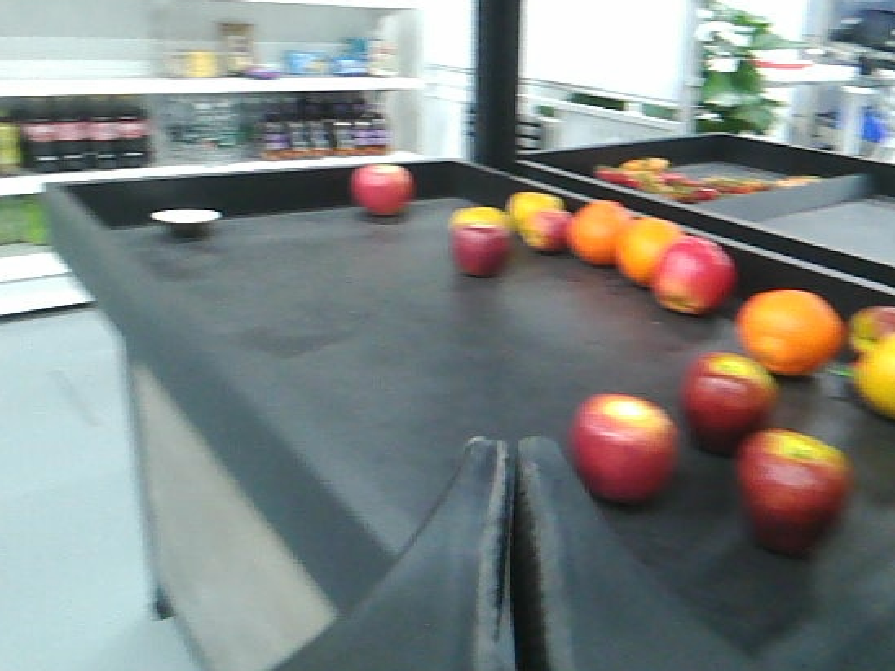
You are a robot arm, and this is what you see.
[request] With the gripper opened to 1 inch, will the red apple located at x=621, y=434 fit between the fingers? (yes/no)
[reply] No.
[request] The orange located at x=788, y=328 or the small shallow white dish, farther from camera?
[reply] The small shallow white dish.
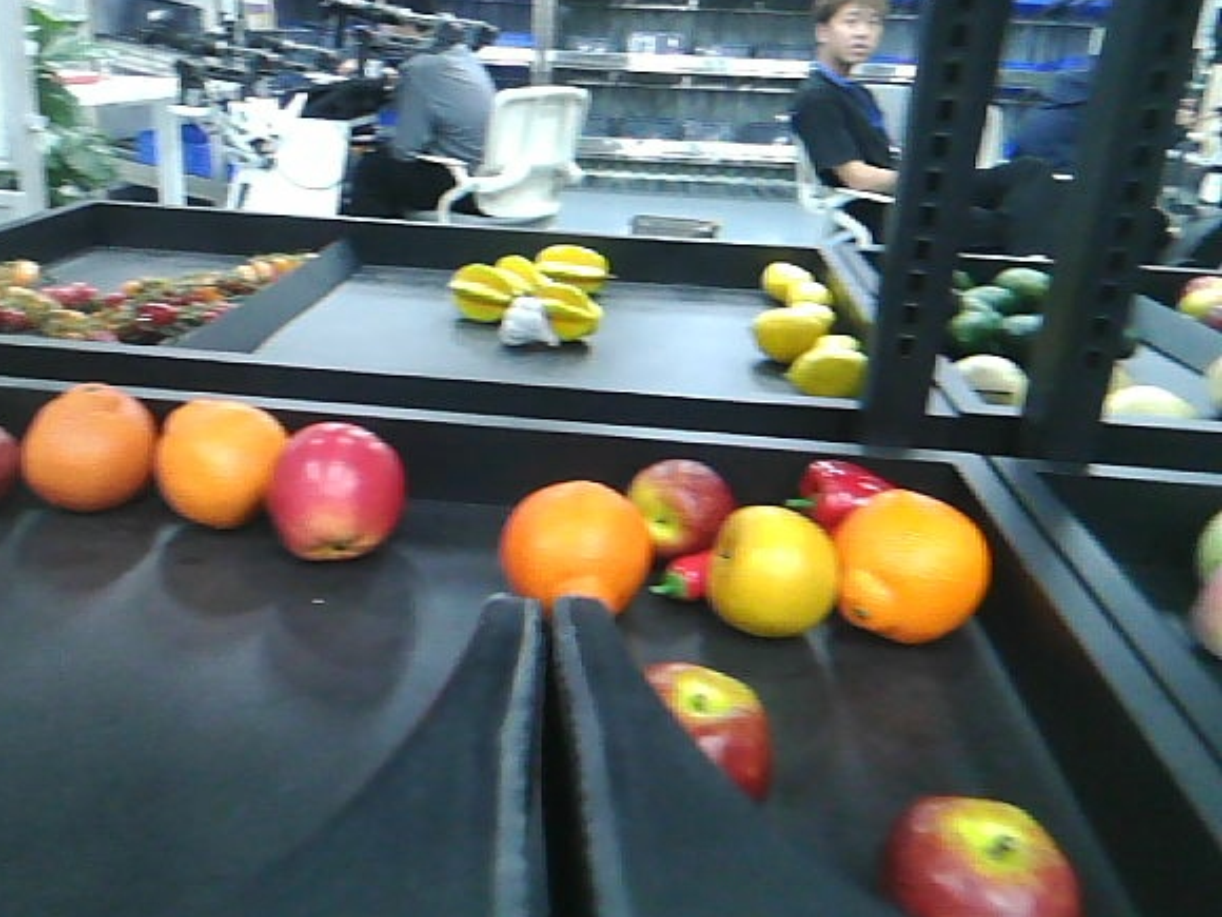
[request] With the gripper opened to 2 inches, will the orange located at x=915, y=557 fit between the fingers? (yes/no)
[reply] No.
